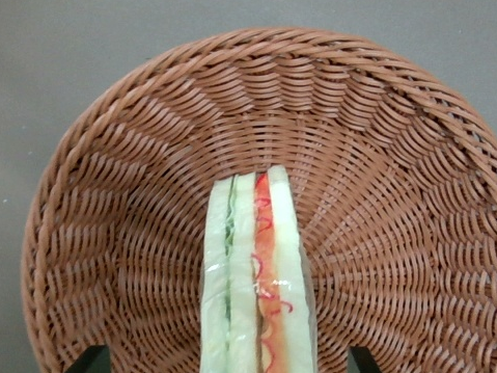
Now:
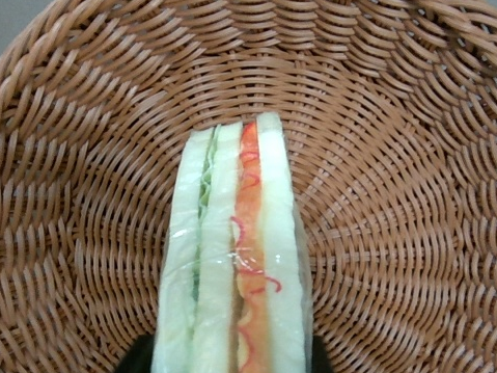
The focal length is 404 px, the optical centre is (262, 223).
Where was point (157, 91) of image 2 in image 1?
[184, 146]
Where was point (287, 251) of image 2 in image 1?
[296, 281]
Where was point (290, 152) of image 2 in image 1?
[294, 195]
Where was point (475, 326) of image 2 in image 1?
[450, 330]
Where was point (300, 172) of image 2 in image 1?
[303, 210]
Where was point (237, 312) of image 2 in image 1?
[259, 327]
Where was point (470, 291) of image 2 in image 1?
[445, 301]
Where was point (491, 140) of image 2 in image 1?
[454, 183]
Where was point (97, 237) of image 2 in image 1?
[136, 265]
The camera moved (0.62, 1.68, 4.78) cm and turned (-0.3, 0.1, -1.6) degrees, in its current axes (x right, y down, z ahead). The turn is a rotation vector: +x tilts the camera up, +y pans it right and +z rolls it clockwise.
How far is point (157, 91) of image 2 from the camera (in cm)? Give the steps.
In image 1: (184, 146)
Lens distortion: small
Without the rotation = (184, 146) rotated by (0.3, -0.1, 1.6) degrees = (185, 142)
Shift in y = 142 - 91 = 51 px
Pixels from centre = 142 - 223 = -81 px
Depth = (focal length · move down - pixels from centre · move ahead) / shift = (404 · 1.68 - (-81) · 4.78) / 51 = (678.72 - (-387.18)) / 51 = 1065.9 / 51 = 20.9 cm
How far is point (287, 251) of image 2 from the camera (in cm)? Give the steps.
In image 1: (296, 281)
Lens distortion: small
Without the rotation = (296, 281) rotated by (0.3, -0.1, 1.6) degrees = (294, 280)
Shift in y = 280 - 251 = 29 px
Pixels from centre = 280 - 223 = 57 px
Depth = (focal length · move down - pixels from centre · move ahead) / shift = (404 · 1.68 - 57 · 4.78) / 29 = (678.72 - 272.46) / 29 = 406.26 / 29 = 14.0 cm
